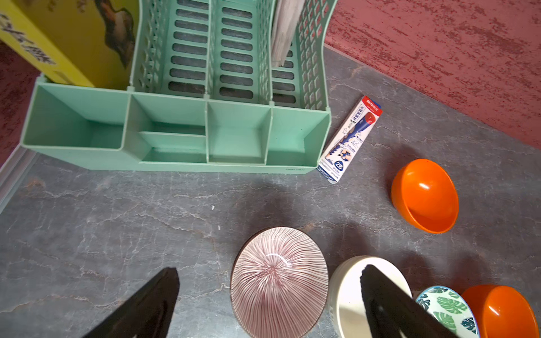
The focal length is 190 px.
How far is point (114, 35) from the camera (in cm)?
22.3
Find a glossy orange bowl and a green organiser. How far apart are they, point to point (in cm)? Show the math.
Glossy orange bowl: at (423, 191), depth ≈ 34.6 cm
Green organiser: at (209, 110), depth ≈ 23.2 cm
Difference across the image ≈ 37.1 cm
Depth difference = 34.6 − 23.2 = 11.4 cm
Straight-line distance = √(difference across the image² + depth difference²) = √(37.1² + 11.4²) = 38.8 cm
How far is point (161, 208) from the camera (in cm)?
26.7
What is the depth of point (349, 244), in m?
0.32
